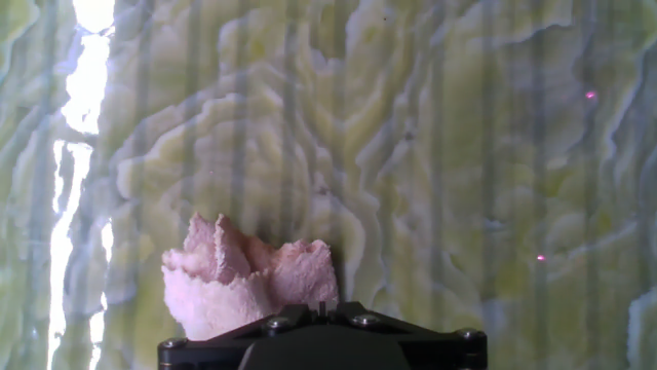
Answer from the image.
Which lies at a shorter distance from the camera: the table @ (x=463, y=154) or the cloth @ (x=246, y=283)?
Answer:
The cloth
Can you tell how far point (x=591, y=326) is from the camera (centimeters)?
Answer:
35.6 centimeters
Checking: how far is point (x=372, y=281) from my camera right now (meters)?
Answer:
0.361 meters
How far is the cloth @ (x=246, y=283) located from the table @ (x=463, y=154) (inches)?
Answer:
7.7 inches
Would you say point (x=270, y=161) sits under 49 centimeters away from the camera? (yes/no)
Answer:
Yes
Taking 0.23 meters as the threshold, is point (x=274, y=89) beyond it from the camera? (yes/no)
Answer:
Yes
